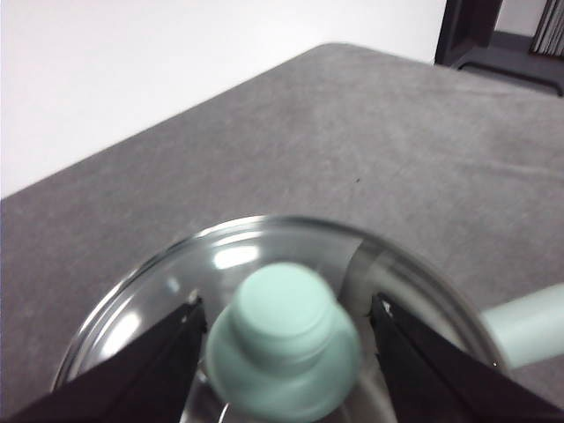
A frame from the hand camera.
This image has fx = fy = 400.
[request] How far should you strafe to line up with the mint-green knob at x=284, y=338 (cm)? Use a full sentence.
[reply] Laterally, the mint-green knob at x=284, y=338 lies away from the gripper tips by 0.2 cm to the left.
